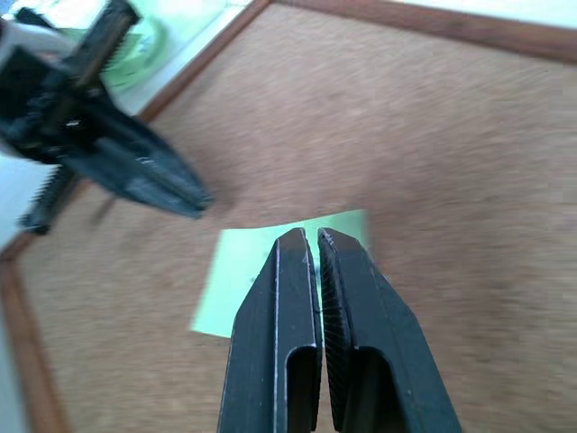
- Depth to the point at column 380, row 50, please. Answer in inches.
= 7.6
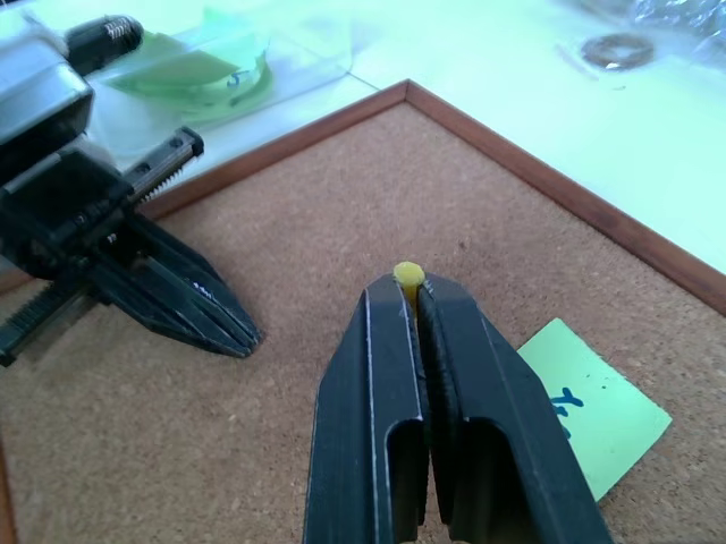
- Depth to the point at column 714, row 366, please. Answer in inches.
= 6.7
